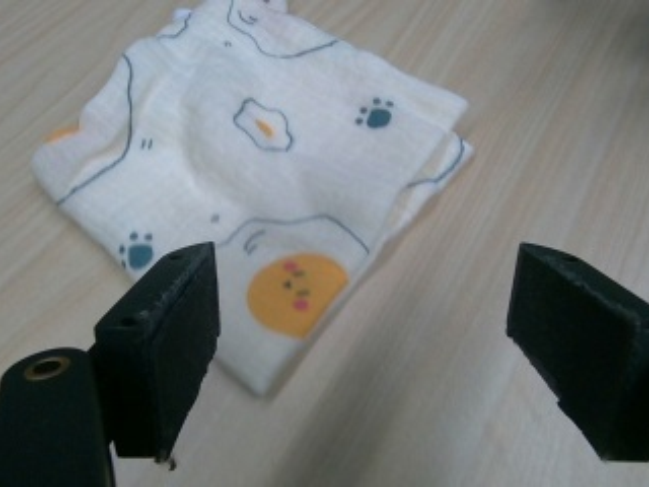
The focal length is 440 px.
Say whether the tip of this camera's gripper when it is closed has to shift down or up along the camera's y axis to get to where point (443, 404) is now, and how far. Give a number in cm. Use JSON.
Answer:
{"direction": "down", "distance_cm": 4.8}

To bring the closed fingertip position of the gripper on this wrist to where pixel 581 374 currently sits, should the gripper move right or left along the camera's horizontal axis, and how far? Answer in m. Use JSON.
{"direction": "right", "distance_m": 0.036}

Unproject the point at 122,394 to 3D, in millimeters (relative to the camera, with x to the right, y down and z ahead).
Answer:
(-31, 23, 68)

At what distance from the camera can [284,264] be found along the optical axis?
167 mm

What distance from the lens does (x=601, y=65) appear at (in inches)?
8.90

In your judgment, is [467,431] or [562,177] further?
[562,177]

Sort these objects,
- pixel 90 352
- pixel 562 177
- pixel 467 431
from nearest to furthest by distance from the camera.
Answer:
pixel 90 352 → pixel 467 431 → pixel 562 177

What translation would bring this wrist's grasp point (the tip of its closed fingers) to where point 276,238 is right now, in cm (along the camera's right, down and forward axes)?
(-2.9, -1.0, 5.9)

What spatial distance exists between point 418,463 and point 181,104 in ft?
0.567

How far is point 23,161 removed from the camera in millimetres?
208

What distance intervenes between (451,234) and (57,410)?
6.10 inches

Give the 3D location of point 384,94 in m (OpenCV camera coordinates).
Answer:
(0.027, -0.067, 0.199)

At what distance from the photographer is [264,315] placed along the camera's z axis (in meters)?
0.158

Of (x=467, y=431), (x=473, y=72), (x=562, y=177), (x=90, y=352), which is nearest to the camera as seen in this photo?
(x=90, y=352)

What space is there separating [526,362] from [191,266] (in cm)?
12.6

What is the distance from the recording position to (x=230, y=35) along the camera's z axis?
0.220m

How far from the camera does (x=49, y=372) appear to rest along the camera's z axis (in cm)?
6.8

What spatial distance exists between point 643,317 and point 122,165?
0.598ft

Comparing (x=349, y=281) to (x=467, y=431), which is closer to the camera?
(x=467, y=431)

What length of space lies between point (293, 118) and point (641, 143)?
0.529 feet

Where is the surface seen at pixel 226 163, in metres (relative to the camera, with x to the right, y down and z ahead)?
(-0.041, -0.033, 0.182)

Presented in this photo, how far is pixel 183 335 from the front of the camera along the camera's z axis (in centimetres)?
8.0

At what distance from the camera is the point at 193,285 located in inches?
3.33

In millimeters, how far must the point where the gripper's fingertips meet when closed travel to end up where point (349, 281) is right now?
55

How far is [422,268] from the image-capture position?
0.175 metres

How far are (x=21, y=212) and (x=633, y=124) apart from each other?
0.933 feet

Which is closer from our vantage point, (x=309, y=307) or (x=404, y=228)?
(x=309, y=307)
